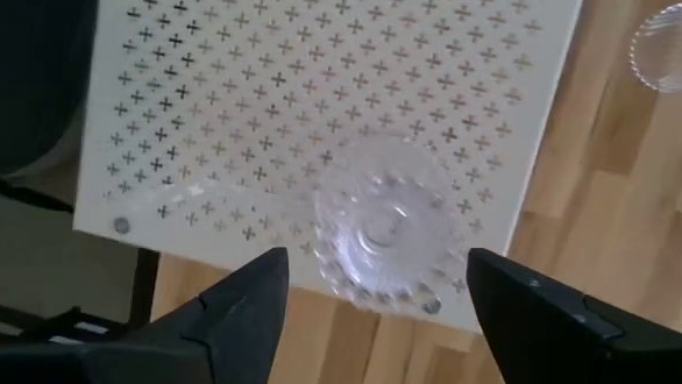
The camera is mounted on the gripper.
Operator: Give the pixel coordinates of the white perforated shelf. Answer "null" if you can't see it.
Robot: (261, 92)
